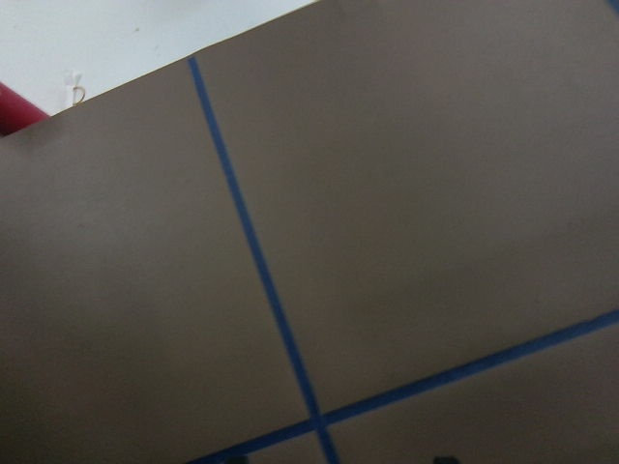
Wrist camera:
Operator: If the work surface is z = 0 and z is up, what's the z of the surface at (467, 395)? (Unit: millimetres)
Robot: Its height is 0 millimetres.
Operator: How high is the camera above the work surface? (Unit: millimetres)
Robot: It's 389 millimetres up.
